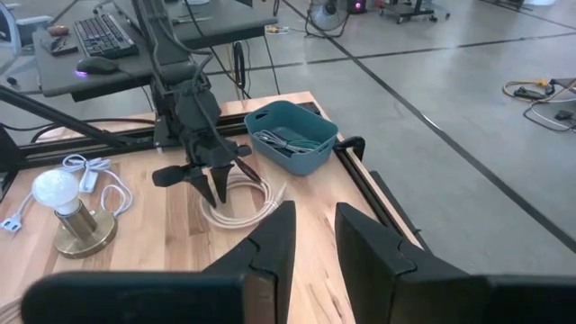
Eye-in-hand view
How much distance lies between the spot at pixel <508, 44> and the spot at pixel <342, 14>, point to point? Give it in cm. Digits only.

227

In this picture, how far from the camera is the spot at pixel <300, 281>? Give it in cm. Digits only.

48

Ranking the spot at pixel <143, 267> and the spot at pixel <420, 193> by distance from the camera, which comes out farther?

spot at pixel <420, 193>

